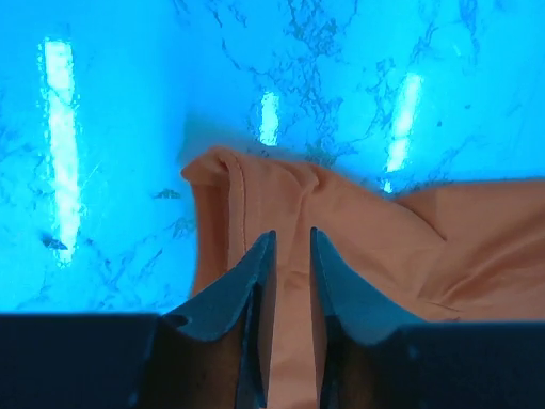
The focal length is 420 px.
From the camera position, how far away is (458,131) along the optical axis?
0.268m

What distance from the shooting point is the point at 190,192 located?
0.235 m

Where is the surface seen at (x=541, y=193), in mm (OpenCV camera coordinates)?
(205, -8, 305)

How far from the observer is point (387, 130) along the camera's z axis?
253 mm

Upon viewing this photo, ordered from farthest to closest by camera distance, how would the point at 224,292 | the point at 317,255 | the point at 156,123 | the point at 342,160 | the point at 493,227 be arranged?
1. the point at 493,227
2. the point at 342,160
3. the point at 156,123
4. the point at 317,255
5. the point at 224,292

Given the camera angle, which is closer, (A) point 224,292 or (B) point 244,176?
(A) point 224,292

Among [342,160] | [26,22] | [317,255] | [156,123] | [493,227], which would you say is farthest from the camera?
[493,227]

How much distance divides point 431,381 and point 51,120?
0.212 meters

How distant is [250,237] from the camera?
231mm

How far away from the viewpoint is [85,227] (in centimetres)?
22.7

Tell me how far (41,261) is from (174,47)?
0.133m

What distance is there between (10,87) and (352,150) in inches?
7.03

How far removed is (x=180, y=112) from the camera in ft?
0.706

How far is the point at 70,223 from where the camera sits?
0.224 m

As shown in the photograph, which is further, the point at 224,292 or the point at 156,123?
the point at 156,123

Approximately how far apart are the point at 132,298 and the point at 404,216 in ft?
0.567

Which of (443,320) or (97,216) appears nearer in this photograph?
(97,216)

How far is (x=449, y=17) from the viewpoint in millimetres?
233

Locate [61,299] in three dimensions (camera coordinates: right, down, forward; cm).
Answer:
(-11.8, 5.3, 24.1)

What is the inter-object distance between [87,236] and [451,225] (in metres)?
0.234

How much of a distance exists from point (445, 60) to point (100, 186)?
0.210 m

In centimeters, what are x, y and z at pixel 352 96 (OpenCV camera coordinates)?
(4.6, -6.2, 23.7)

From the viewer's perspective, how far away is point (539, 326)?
1.29 inches
